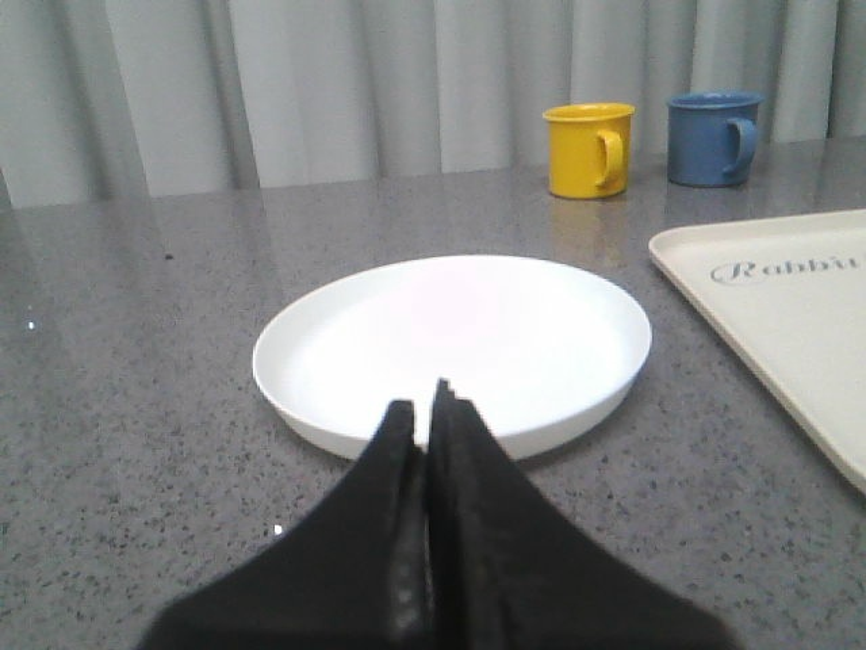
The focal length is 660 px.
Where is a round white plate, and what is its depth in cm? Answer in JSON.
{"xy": [455, 344], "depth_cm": 34.2}
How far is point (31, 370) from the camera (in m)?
0.36
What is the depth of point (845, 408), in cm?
25.7
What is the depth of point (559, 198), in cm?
58.6
